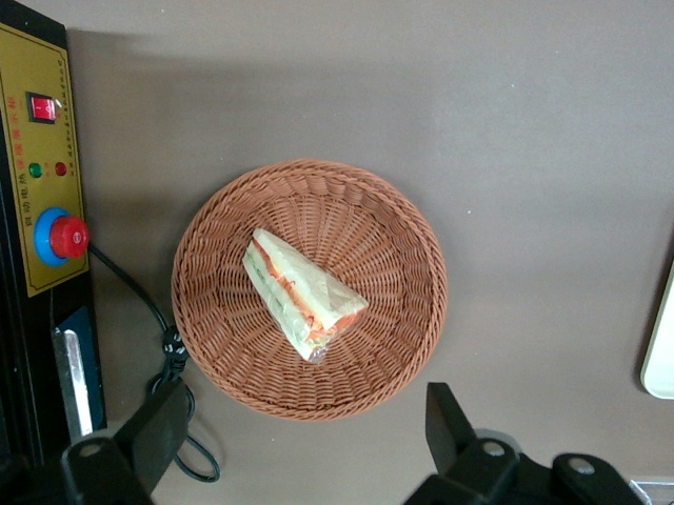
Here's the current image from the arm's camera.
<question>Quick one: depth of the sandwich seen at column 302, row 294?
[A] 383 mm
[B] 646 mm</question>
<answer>[A]</answer>
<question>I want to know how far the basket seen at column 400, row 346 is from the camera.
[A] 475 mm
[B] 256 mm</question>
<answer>[A]</answer>
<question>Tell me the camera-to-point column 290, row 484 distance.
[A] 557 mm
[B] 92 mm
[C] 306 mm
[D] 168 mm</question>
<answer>[A]</answer>
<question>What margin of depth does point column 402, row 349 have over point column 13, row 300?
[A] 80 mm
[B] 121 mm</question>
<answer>[B]</answer>
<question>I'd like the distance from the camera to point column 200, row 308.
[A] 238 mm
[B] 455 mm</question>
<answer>[B]</answer>
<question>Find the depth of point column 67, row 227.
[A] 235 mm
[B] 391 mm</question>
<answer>[B]</answer>
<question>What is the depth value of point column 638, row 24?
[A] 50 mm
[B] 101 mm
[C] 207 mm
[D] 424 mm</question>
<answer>[D]</answer>
